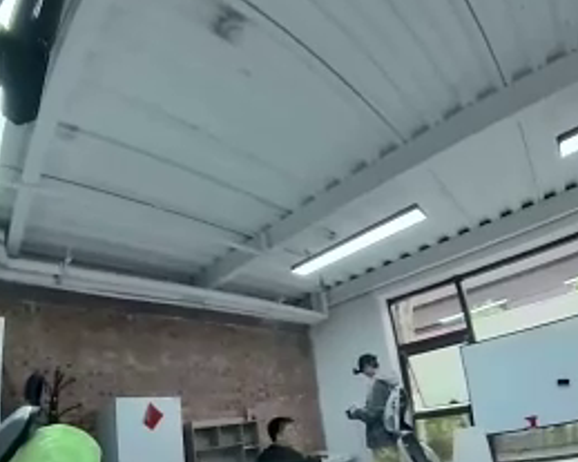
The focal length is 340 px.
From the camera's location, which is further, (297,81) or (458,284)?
(458,284)

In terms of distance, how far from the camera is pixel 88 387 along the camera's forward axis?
2.17 metres

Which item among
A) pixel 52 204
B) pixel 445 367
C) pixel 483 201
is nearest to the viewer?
pixel 52 204

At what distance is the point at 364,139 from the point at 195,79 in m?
1.10

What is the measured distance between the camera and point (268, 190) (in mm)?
2548

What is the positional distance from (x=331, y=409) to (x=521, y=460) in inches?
93.12

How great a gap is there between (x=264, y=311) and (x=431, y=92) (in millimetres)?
2649

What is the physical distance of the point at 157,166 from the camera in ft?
6.85

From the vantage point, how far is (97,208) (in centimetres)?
227.2

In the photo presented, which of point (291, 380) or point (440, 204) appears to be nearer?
point (440, 204)

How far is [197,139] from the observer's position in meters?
1.99

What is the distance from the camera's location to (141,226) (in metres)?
2.58

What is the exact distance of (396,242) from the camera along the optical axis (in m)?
3.65

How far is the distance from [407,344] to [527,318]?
1.43 m

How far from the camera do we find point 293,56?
65.14 inches

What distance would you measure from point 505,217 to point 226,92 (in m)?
3.04

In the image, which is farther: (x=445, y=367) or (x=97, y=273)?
(x=445, y=367)

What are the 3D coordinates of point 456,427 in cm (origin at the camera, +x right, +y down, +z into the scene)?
(202.4, 209.7, 332.5)

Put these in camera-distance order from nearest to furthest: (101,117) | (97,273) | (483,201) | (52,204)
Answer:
(101,117) < (52,204) < (97,273) < (483,201)

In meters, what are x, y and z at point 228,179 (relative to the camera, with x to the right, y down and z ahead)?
(-0.403, -0.359, 2.348)

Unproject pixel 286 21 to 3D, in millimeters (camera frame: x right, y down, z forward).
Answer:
(16, -937, 1491)

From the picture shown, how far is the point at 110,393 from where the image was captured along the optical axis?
2.28 metres

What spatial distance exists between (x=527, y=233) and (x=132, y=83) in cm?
367.1
